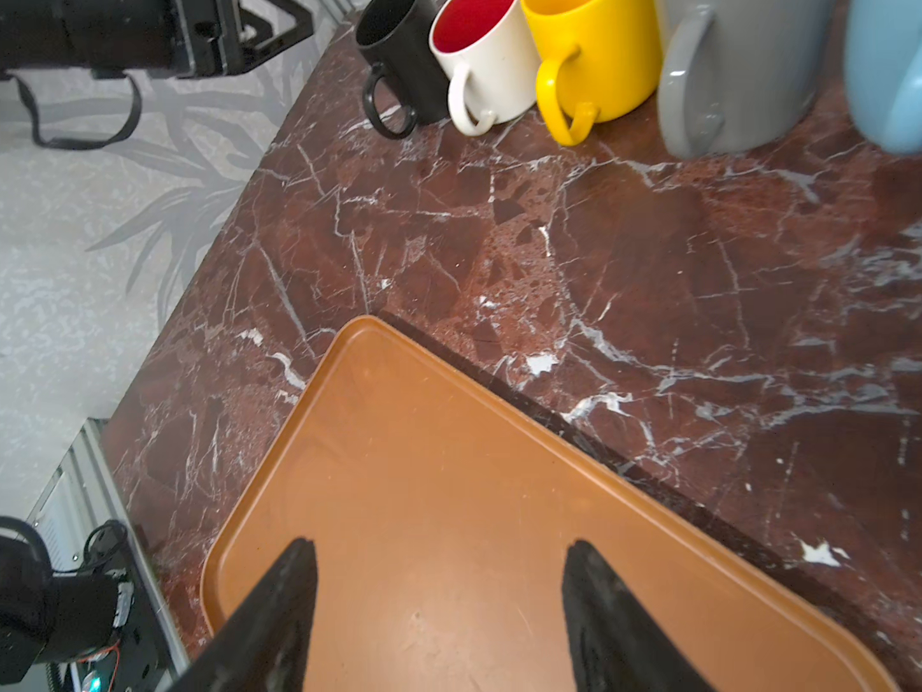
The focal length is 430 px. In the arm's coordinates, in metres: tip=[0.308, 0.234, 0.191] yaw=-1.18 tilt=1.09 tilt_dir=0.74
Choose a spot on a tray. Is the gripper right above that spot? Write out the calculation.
Tray: at (433, 444)
Going straight down, the gripper lands at: (610, 566)
Error right in the image ≈ -0.107 m
Error up in the image ≈ 0.073 m
Image right, in the arm's axes = (cos(yaw), sin(yaw)) = (cos(-1.18), sin(-1.18)) = (0.381, -0.925)
Image up, in the arm's axes = (-sin(yaw), cos(yaw)) = (0.925, 0.381)
Move = error right × image right + error up × image up = -0.107 × (0.381, -0.925) + 0.073 × (0.925, 0.381) = (0.027, 0.127) m
Target = tip + move = (0.308, 0.234) + (0.027, 0.127) = (0.335, 0.361) m
Distance to move = √(0.027² + 0.127²) = 0.130 m
Lined up (within 0.02 m)? 0.130 ≥ 0.02, so no
